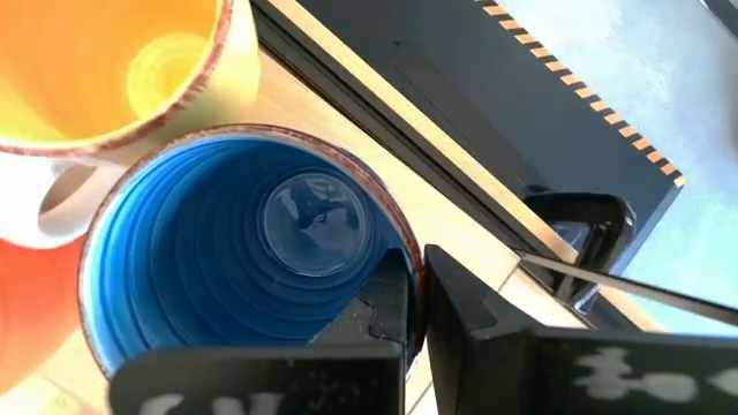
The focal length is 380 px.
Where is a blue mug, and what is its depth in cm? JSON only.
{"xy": [249, 224], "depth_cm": 14.5}
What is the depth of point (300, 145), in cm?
8.8
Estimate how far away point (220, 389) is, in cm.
3.6
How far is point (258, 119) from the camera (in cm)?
19.3
